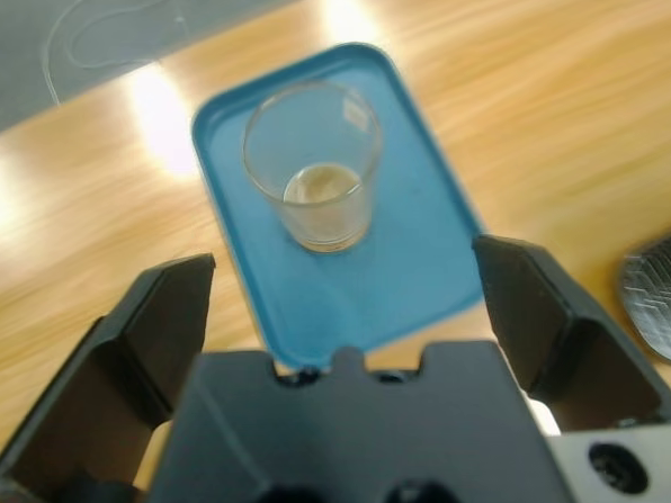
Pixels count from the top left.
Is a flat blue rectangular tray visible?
Yes
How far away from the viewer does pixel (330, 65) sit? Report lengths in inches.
About 11.3in
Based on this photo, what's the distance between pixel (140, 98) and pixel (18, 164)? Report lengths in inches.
About 4.8in
